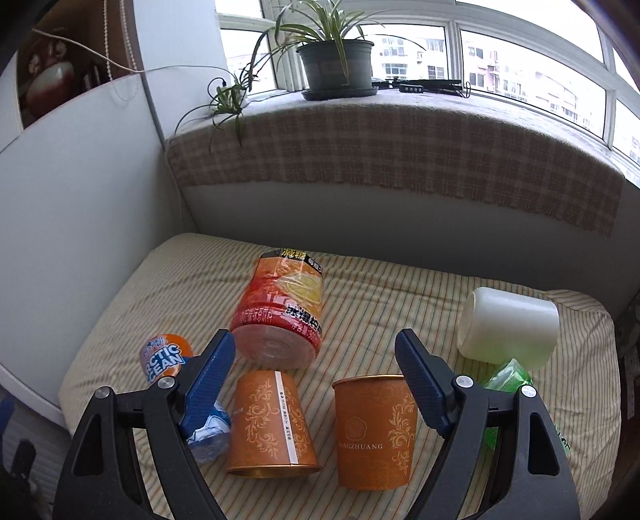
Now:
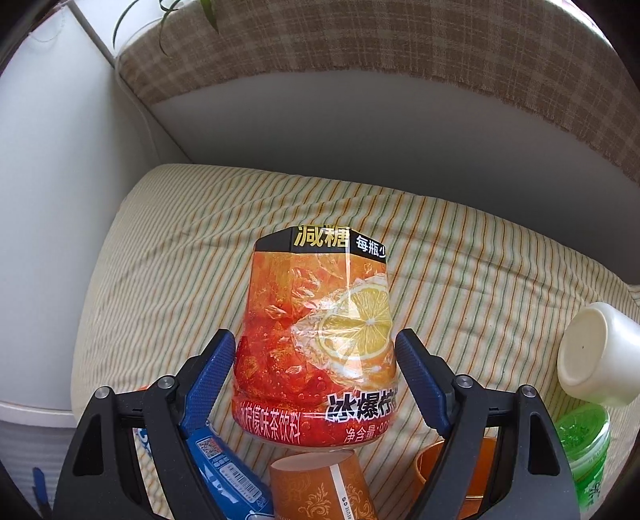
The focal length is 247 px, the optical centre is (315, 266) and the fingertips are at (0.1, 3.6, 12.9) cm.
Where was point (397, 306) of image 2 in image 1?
[329, 310]
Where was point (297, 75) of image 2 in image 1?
[286, 184]
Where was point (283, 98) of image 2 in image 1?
[277, 200]
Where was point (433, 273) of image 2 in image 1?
[353, 294]
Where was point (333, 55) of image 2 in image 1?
[307, 173]
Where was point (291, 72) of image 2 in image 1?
[283, 182]
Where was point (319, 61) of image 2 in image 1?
[299, 177]
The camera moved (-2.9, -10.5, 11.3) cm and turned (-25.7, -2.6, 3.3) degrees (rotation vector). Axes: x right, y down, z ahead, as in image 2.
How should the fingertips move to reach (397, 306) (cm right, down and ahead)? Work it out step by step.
Same point in image 1: (329, 310)
Lens distortion: small
With the camera's turn undone = (329, 310) rotated by (25.7, 2.6, -3.3) degrees = (340, 196)
Disparity in y = 196 - 306 = -110 px
Pixels from centre = 196 - 266 = -70 px
Depth = (focal length * move down - pixels from centre * move ahead) / disparity = (247 * (-10.5) - (-70) * 11.3) / (-110) = (-2593.5 - (-791)) / (-110) = -1802.5 / (-110) = 16.4 cm
Right of the camera ~ 5.7 cm
Down from the camera ~ 2.8 cm
Offset = (right, down, depth) - fingertips = (5.7, 2.8, 16.4) - (0.1, 3.6, 12.9) = (5.6, -0.8, 3.5) cm
Between the fingers? no
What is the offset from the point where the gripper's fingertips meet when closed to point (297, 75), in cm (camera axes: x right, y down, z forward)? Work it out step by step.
Same point in image 1: (286, 184)
Lens distortion: too large to triangulate
Depth ~ 20.7 cm
Right of the camera ~ -2.0 cm
Down from the camera ~ -20.5 cm
Offset = (right, down, depth) - fingertips = (-2.0, -20.5, 20.7) - (0.1, 3.6, 12.9) = (-2.1, -24.1, 7.8) cm
Between the fingers? no
